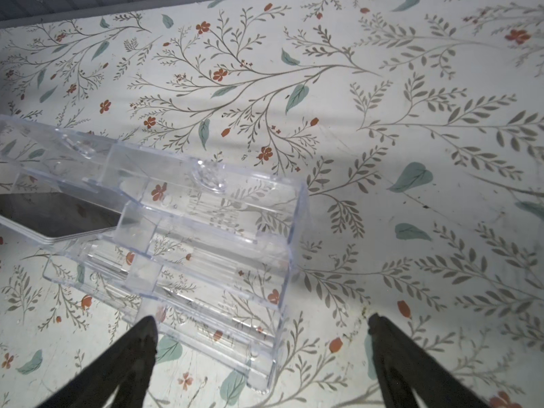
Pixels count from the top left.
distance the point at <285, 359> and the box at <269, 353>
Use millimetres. 12 mm
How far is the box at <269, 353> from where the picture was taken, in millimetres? 163 mm
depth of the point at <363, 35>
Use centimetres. 22 cm
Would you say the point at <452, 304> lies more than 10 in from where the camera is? No
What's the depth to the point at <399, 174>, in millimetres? 176 mm
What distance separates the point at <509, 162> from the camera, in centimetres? 16 cm
